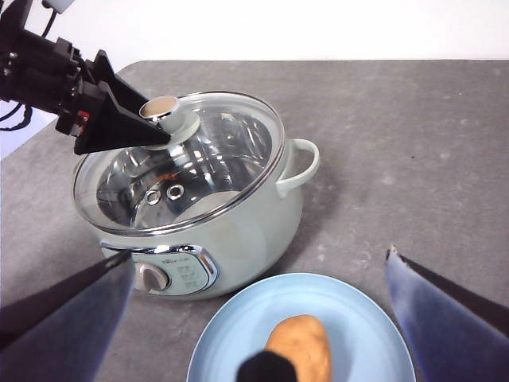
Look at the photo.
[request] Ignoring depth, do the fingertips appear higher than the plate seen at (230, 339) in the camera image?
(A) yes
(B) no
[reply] A
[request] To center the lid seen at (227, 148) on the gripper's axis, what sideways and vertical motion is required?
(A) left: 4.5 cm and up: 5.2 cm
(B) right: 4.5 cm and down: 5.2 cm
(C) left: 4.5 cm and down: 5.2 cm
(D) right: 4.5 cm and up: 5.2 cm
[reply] C
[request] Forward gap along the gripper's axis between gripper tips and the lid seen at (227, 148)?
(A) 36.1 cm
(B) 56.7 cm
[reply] A
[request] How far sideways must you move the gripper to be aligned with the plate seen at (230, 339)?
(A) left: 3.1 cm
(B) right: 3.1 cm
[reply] A
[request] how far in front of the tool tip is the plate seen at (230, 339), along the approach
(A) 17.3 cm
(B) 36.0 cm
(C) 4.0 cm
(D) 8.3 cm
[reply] A
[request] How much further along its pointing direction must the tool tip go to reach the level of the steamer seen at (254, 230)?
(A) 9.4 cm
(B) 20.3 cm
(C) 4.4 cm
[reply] B
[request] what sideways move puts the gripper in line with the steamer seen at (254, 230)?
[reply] left: 0.5 cm
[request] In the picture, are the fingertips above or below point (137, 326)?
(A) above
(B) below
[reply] A
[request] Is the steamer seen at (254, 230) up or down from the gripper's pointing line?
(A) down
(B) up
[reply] A
